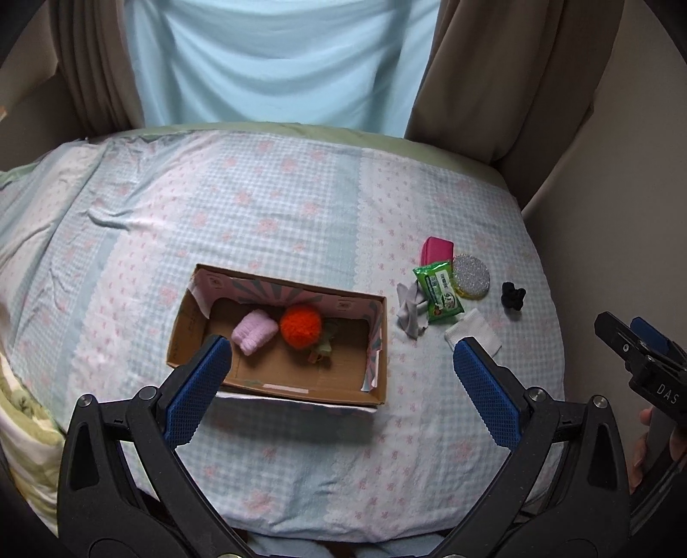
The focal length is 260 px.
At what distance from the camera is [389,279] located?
21.44 inches

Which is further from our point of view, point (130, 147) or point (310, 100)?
point (310, 100)

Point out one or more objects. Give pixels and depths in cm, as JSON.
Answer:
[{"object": "silver round scrubber", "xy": [472, 274], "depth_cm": 55.1}, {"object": "orange pompom", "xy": [300, 326], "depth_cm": 40.9}, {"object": "white folded cloth", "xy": [474, 330], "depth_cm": 49.3}, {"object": "pink pouch", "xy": [437, 250], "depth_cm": 54.9}, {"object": "pink rolled cloth", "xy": [254, 332], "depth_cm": 41.1}, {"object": "green wipes pack", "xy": [439, 292], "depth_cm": 49.1}]

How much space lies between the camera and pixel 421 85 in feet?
2.30

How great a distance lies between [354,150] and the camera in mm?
740

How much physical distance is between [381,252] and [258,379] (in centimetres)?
36.2

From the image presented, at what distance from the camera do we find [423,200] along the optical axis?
673 millimetres

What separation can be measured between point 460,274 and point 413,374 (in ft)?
0.80

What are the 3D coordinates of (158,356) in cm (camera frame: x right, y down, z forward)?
(-35.3, 17.7, 39.0)

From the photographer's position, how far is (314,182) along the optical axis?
0.66 metres

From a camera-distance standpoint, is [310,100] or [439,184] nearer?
[439,184]

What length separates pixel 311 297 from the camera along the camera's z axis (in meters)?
0.42

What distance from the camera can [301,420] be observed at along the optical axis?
37.9 centimetres

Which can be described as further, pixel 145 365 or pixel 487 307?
pixel 487 307

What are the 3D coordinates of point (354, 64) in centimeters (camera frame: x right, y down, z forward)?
(3.8, -74.3, 79.0)

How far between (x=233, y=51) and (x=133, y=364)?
1.08 metres

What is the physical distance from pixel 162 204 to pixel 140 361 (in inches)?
15.94

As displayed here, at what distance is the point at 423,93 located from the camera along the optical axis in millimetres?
706
